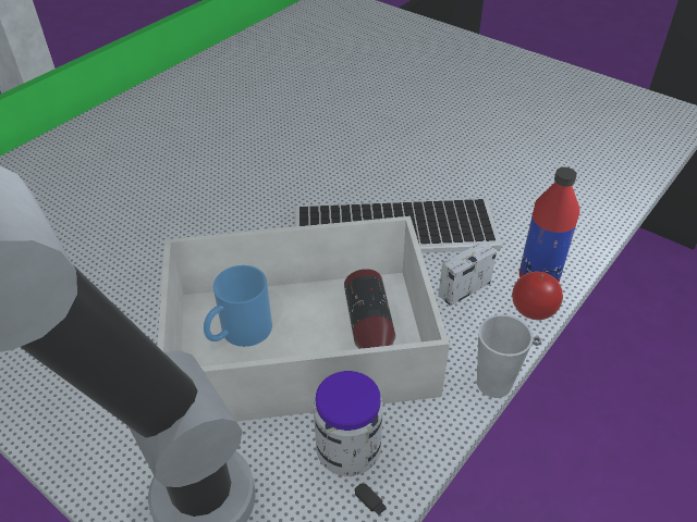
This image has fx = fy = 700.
Question: Which one is less deep in the scene, the jar @ (347, 423) or the surface at (25, 228)?
Answer: surface at (25, 228)

Question: So which is further, the surface at (562, 255) or the surface at (243, 115)?
Answer: surface at (243, 115)

Question: Can you see whether the bottle @ (368, 309) or the surface at (90, 79) is farther from the camera?
Answer: surface at (90, 79)

Question: The mug @ (244, 315) — depth? Answer in inches. No need to be exact. Number only.
Answer: 40

Question: Which one is more distant from the lens: the cup @ (497, 364) or the surface at (292, 323)?
Answer: surface at (292, 323)

Question: Depth check: which is nearer the camera, the surface at (66, 343) or the surface at (388, 186)?
Answer: surface at (66, 343)

Question: The cup @ (497, 364) and the bottle @ (368, 309): distance? Answer in inches. No need to be exact. Number only.
Answer: 8

Question: What is the distance between the surface at (243, 115) and the jar @ (347, 423), measured point to point? Answer in inches. No need to be exact. Number only.
Answer: 35

